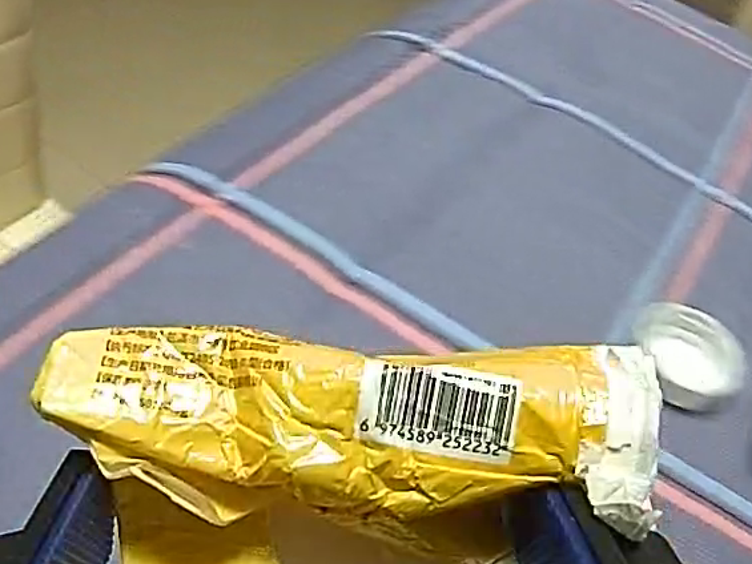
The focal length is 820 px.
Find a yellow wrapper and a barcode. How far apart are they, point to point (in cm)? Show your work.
Yellow wrapper: pixel (300, 488), depth ≈ 10.1 cm
Barcode: pixel (447, 411), depth ≈ 10.1 cm
Offset in the image plane ≈ 2.1 cm
Depth offset = 10.1 − 10.1 = 0.0 cm
Straight-line distance = √(offset in the image plane² + depth offset²) = √(2.1² + 0.0²) = 2.1 cm
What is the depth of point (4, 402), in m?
0.23
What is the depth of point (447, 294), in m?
0.28
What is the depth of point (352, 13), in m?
2.00
